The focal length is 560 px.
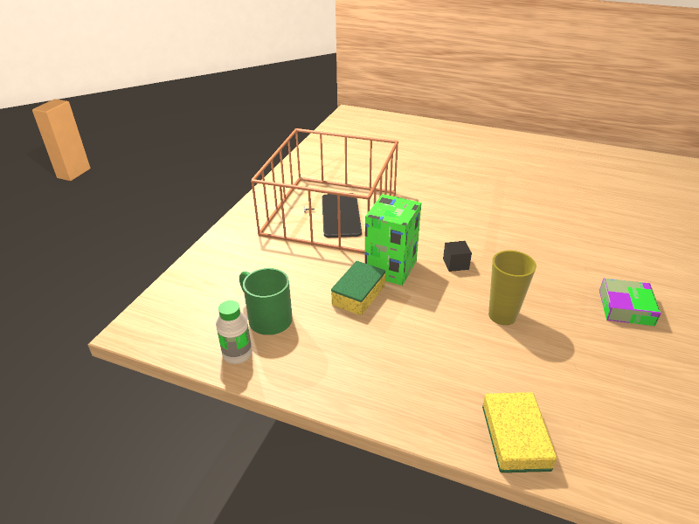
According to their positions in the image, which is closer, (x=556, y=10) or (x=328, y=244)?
(x=328, y=244)

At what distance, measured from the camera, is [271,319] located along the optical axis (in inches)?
34.54

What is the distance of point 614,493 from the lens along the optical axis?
68.1 cm

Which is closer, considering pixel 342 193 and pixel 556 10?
pixel 342 193

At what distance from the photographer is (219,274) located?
3.346 feet

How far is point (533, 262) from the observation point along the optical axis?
0.864 meters

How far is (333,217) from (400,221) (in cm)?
26.1

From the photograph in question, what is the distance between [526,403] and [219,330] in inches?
17.27

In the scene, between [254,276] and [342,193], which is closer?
[254,276]

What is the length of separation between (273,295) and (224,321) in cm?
8.6

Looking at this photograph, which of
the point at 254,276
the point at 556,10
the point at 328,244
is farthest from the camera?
the point at 556,10

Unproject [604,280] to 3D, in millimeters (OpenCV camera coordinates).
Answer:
(433, 32, 955)

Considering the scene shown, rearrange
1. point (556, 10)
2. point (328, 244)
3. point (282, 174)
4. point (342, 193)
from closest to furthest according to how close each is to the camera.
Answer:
point (342, 193) < point (328, 244) < point (282, 174) < point (556, 10)

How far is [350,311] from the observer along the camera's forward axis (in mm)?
935

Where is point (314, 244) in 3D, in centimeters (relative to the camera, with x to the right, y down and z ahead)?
(-6.8, -3.5, 108.5)

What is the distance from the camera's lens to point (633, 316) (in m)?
0.903

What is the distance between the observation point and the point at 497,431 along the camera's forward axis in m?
0.717

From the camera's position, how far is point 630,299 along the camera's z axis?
0.915 metres

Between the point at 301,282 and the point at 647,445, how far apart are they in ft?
1.908

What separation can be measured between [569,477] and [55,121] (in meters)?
2.527

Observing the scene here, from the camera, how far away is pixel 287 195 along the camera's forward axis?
4.020ft

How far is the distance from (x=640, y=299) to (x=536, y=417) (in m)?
0.326

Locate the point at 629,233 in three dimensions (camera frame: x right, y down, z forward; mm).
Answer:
(556, -56, 1115)
